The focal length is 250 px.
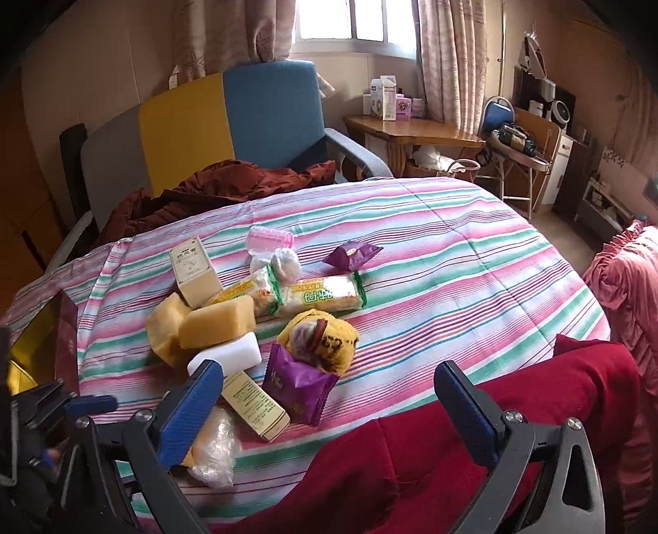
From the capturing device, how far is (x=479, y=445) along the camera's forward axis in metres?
0.061

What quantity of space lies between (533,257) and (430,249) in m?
0.219

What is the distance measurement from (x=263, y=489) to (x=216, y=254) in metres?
0.346

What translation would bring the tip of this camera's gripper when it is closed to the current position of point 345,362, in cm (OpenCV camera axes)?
(1.5, 3.1, 9.1)

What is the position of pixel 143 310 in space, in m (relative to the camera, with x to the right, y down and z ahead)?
(-0.276, 0.034, 0.306)

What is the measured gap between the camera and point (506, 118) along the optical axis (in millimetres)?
1167

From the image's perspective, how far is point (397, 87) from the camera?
3.456 feet

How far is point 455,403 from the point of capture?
8.4cm

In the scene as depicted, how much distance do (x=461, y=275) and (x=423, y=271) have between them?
0.189 feet

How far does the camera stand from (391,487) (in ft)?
0.367

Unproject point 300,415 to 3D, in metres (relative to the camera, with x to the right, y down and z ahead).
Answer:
(-0.023, 0.110, 0.198)

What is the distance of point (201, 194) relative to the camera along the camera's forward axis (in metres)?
0.536

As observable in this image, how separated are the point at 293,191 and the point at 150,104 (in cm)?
82.0

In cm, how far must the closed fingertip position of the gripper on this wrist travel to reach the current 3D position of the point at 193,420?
7.5

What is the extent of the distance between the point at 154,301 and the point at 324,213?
1.076 feet

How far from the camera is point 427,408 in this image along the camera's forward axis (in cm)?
15.6

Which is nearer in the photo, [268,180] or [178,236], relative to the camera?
[178,236]

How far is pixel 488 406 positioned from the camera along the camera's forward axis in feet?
0.227

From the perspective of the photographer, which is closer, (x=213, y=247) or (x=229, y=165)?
(x=213, y=247)

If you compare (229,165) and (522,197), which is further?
(522,197)

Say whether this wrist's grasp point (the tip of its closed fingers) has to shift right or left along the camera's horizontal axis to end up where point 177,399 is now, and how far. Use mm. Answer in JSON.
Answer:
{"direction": "left", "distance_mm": 55}

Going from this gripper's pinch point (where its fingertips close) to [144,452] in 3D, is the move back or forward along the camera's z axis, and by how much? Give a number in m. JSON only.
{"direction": "back", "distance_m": 0.084}

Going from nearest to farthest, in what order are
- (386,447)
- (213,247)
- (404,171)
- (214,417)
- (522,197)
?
(386,447) < (214,417) < (213,247) < (404,171) < (522,197)

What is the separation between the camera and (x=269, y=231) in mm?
363

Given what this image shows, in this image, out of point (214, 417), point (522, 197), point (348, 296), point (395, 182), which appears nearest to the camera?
point (214, 417)

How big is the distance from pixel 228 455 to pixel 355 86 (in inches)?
59.89

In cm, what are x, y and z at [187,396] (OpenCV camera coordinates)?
(-5.1, 4.0, 7.6)
